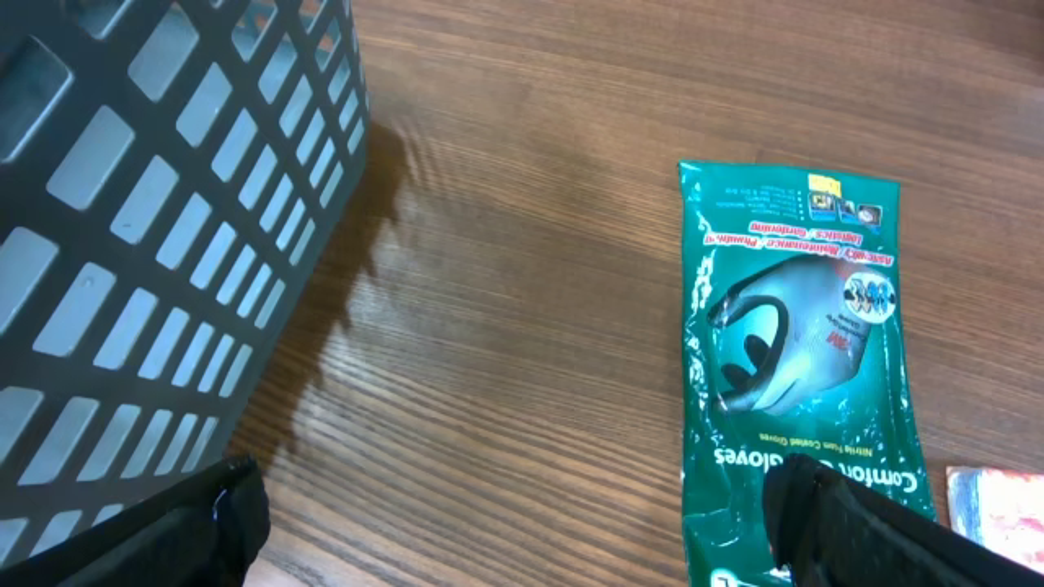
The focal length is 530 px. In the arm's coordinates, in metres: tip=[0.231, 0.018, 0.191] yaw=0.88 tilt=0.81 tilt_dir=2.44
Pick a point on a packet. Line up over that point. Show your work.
Packet: at (791, 336)
Where the gripper would land: (515, 488)
Gap right in the image ≈ 0.158 m
Gap up in the image ≈ 0.083 m
Image right, in the arm's axes = (cos(yaw), sin(yaw)) = (cos(0.88), sin(0.88)) = (0.637, 0.771)
Image up, in the arm's axes = (-sin(yaw), cos(yaw)) = (-0.771, 0.637)
Move = gap right × image right + gap up × image up = 0.158 × (0.637, 0.771) + 0.083 × (-0.771, 0.637) = (0.037, 0.175) m
Target = tip + move = (0.231, 0.018) + (0.037, 0.175) = (0.268, 0.193) m
Distance to move = √(0.037² + 0.175²) = 0.179 m
Already lined up (within 0.02 m)? 0.179 ≥ 0.02, so no
